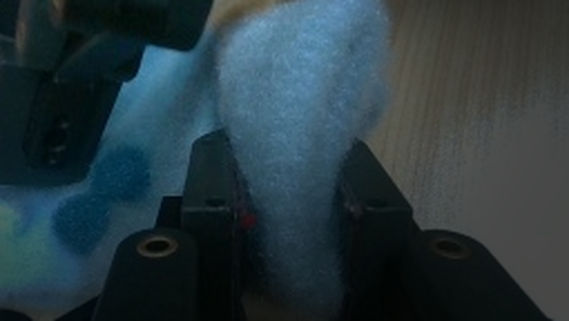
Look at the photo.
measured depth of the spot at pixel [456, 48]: 13 cm
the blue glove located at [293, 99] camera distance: 9 cm
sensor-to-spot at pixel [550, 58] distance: 13 cm
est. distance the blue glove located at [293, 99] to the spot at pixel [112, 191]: 4 cm
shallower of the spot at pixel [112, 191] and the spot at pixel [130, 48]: the spot at pixel [130, 48]
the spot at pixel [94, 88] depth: 8 cm
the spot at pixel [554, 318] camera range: 10 cm
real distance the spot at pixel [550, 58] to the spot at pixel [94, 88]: 11 cm
